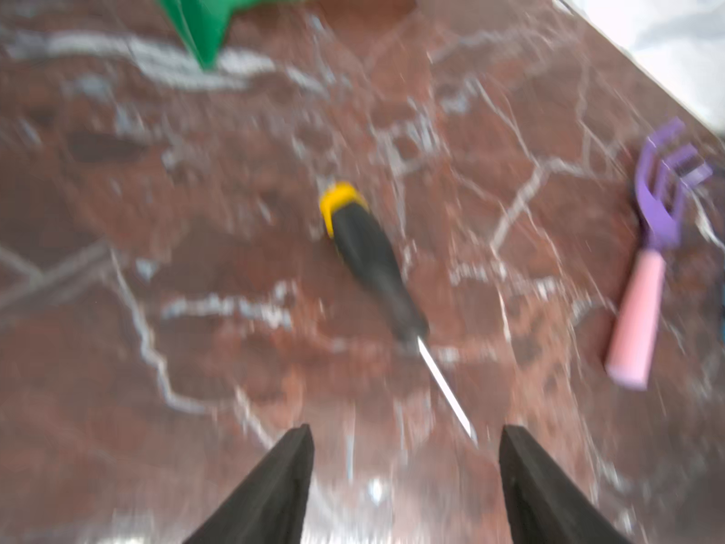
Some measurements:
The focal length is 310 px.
The hand-frame displacement from the fingertips to the screwdriver at (376, 264) is 1 cm to the left, 2 cm up and 8 cm forward.
